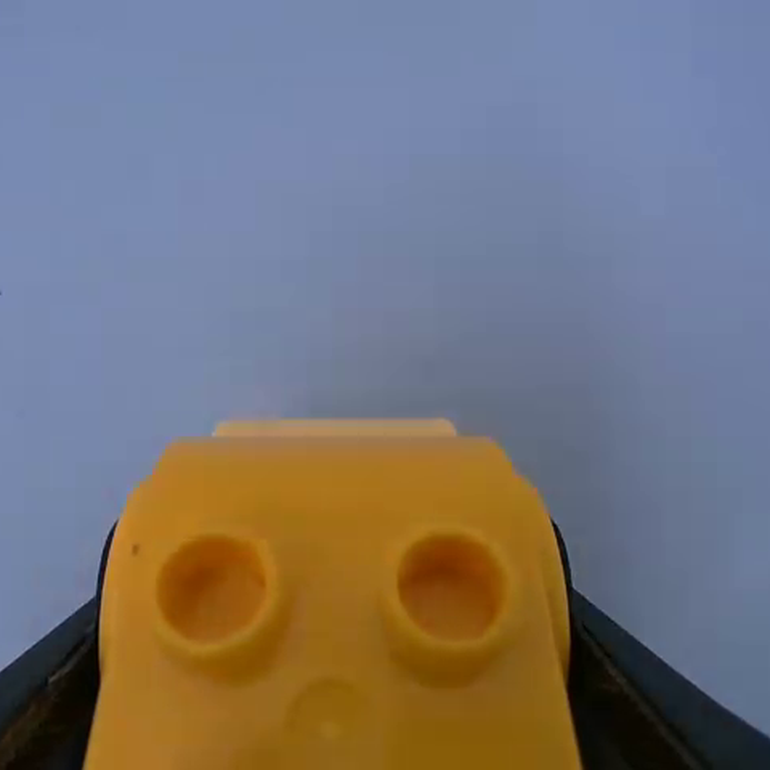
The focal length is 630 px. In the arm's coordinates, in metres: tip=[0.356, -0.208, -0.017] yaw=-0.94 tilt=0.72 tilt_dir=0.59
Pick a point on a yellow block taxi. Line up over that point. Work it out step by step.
Yellow block taxi: pixel (328, 706)
Where the gripper would land: (338, 623)
Offset right in the image ~ -0.002 m
Offset up in the image ~ -0.005 m
Image right, in the arm's axes = (cos(yaw), sin(yaw)) = (cos(-0.94), sin(-0.94)) = (0.590, -0.808)
Image up, in the arm's axes = (-sin(yaw), cos(yaw)) = (0.808, 0.590)
Move = offset right * image right + offset up * image up = -0.002 * (0.590, -0.808) + (-0.005) * (0.808, 0.590) = (-0.005, -0.001) m
New position = tip + move = (0.356, -0.208) + (-0.005, -0.001) = (0.351, -0.209) m
Length of the move = sqrt((-0.005)**2 + (-0.001)**2) = 0.005 m
Lined up before the move (within 0.02 m)? 0.005 < 0.02, so yes
